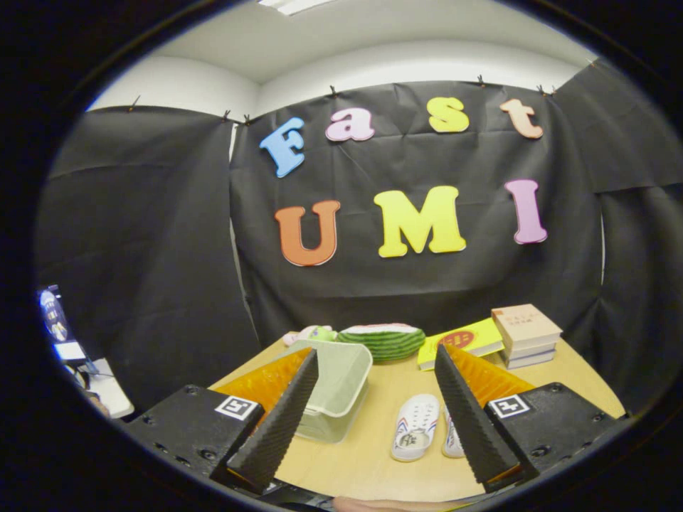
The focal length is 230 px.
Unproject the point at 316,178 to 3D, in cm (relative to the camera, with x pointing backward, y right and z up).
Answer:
(-103.4, -13.0, 41.9)

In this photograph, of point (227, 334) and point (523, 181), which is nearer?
point (523, 181)

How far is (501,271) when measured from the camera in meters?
0.781

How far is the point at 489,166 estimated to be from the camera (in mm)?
755

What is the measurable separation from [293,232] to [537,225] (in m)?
1.127

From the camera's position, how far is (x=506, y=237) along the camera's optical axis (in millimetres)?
761

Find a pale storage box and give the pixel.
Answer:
[336,391]

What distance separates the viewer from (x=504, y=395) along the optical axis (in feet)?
0.203

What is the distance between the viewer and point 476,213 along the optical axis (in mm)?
808

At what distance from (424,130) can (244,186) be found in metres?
0.980

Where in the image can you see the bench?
(369, 469)

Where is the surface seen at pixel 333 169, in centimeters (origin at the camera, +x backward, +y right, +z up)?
(-99.8, -4.9, 45.9)

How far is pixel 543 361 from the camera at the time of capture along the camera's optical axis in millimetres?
416

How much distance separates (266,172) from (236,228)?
0.386m

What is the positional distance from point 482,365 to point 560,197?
1122 mm

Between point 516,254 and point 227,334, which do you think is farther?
point 227,334

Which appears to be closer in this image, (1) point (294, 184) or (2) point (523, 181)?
(2) point (523, 181)

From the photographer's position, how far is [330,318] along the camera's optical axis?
1.034 m

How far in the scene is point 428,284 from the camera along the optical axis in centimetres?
89.2
